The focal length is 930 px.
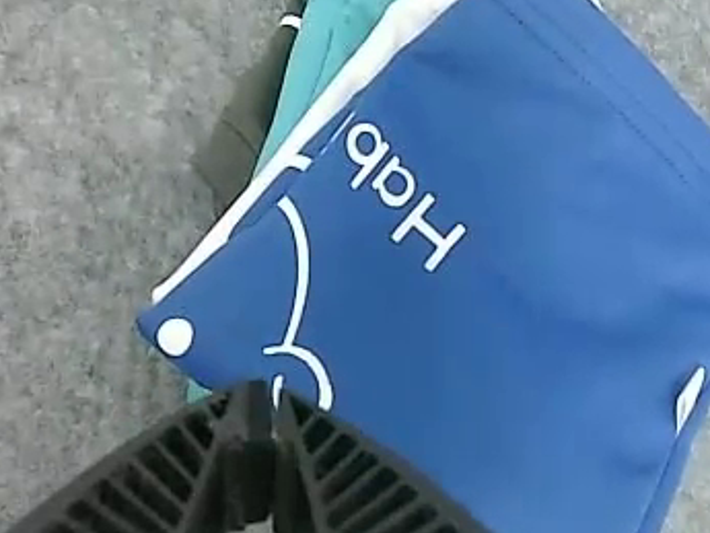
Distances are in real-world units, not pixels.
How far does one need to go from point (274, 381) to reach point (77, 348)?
3.01 inches

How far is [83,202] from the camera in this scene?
0.998 ft

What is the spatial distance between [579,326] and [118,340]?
14.7 centimetres

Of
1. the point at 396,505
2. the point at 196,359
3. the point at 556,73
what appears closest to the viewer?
the point at 396,505

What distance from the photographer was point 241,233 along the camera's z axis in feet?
0.886

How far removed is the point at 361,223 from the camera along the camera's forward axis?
10.96 inches

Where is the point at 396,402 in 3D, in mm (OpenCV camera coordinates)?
(12, 39, 268)

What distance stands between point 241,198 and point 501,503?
11.8 cm

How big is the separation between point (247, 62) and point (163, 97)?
3.4cm

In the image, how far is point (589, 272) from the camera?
0.948ft

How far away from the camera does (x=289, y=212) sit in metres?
0.271

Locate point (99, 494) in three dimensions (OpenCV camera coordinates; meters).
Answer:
(-0.029, 0.026, 0.105)

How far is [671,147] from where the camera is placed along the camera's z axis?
0.975 feet

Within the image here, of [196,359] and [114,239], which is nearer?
[196,359]

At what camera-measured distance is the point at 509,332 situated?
0.280 meters

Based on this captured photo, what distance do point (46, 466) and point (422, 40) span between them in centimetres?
17.8

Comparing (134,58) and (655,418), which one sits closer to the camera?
(655,418)

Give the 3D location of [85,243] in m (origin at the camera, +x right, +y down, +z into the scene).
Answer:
(-0.089, -0.007, 0.303)

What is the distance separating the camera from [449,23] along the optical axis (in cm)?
29.0

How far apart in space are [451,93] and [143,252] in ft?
0.376

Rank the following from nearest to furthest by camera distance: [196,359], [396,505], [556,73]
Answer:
[396,505], [196,359], [556,73]

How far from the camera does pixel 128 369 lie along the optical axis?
0.303 meters
